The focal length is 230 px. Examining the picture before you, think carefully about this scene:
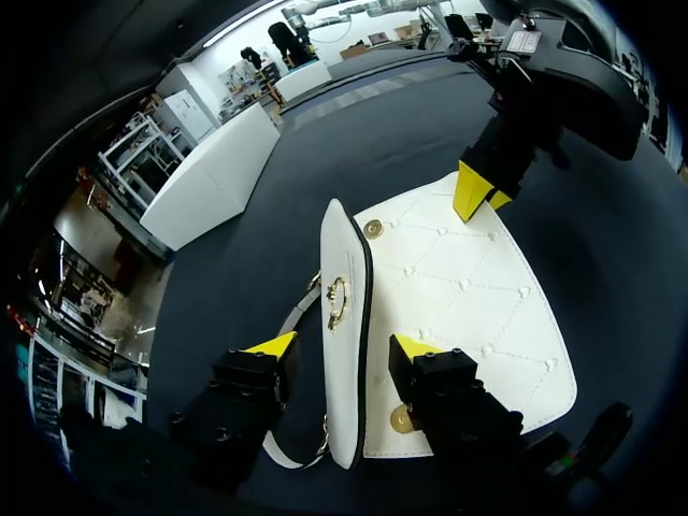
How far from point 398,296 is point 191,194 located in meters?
0.451

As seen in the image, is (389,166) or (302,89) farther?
(302,89)

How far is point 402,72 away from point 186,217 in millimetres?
1026

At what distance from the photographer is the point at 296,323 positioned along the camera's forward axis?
23.2 centimetres

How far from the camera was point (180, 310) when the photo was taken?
35.2 centimetres

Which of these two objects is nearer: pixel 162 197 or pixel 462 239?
pixel 462 239

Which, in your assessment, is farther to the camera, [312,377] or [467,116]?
[467,116]

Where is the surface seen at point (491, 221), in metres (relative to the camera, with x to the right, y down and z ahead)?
(0.108, -0.025, 0.139)

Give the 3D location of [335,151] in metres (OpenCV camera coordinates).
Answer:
(-0.015, -0.210, 0.421)

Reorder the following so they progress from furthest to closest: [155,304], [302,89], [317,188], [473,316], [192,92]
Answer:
1. [192,92]
2. [155,304]
3. [302,89]
4. [317,188]
5. [473,316]

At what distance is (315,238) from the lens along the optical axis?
0.295 meters

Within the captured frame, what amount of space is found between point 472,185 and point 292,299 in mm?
213

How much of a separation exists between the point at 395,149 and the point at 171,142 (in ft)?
14.167

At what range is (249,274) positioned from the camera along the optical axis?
31.1cm

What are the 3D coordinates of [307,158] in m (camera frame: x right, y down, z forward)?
(-0.077, -0.210, 0.454)

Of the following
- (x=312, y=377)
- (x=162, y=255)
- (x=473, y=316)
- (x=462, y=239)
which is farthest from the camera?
(x=162, y=255)

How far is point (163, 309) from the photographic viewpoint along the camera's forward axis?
390mm

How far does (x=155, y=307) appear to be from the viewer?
2269mm

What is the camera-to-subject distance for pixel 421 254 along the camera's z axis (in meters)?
0.163

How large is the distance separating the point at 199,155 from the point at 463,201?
492mm

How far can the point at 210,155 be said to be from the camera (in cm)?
35.8

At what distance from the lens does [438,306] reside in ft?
0.452

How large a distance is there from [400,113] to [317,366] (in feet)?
1.660
